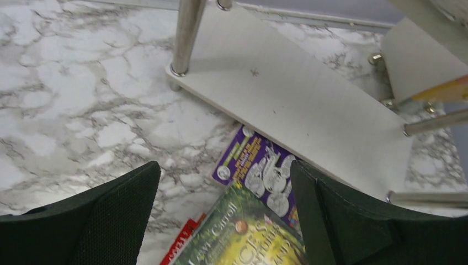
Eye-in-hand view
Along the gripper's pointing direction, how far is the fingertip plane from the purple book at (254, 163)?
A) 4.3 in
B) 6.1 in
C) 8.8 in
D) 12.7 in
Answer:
B
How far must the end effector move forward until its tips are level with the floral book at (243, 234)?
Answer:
0.5 in
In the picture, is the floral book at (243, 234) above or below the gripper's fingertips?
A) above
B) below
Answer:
B
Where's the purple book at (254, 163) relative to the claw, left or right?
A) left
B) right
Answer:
B
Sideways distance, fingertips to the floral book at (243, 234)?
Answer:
0.6 in right
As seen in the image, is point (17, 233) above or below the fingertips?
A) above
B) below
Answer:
B
